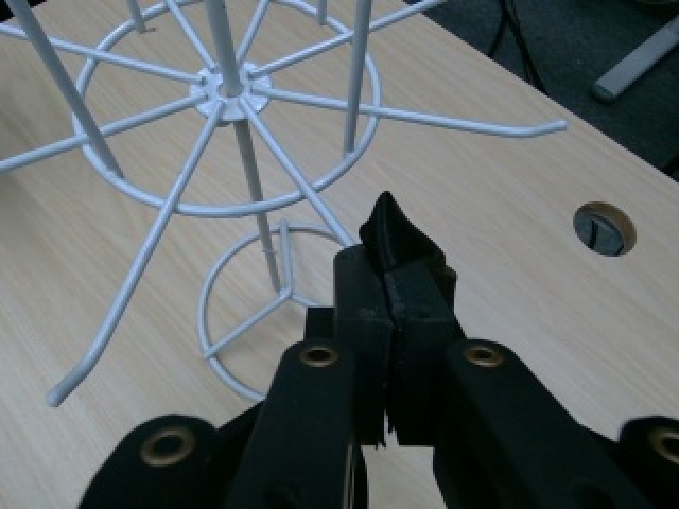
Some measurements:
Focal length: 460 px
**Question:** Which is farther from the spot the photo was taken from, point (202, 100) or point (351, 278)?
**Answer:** point (202, 100)

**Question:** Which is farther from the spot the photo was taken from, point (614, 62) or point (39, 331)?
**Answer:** point (614, 62)

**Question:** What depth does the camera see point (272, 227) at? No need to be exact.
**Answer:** 36 centimeters

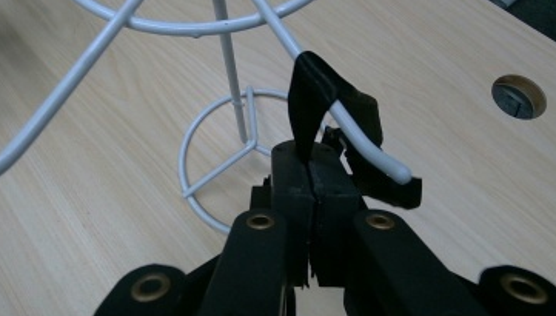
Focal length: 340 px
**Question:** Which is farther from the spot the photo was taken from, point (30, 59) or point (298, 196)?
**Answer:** point (30, 59)

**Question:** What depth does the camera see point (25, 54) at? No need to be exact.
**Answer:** 34 centimeters

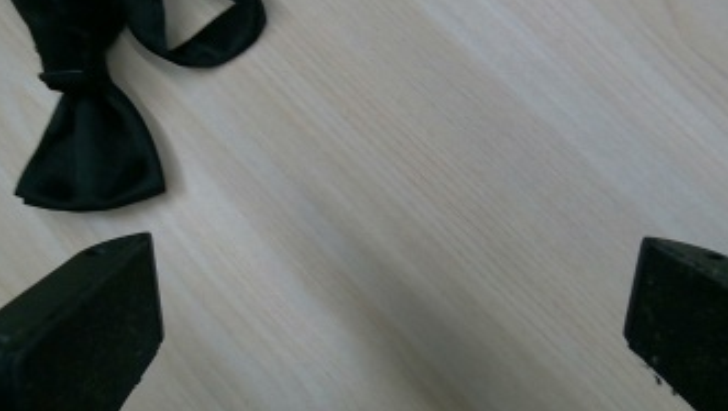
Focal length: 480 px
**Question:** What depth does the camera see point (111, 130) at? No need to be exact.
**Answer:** 16 centimeters

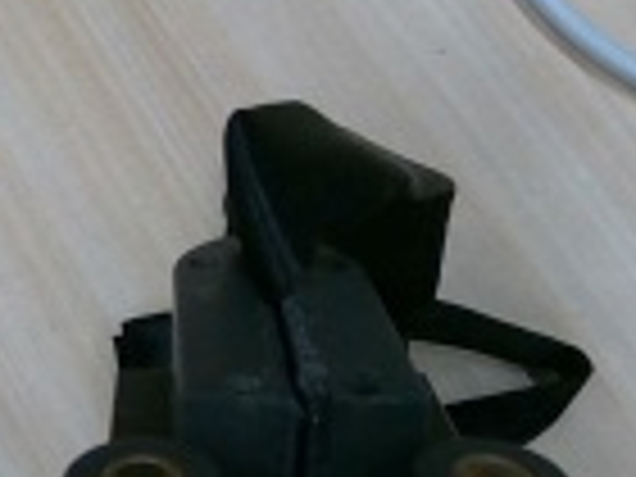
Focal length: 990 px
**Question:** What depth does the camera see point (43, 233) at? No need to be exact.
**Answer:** 21 centimeters

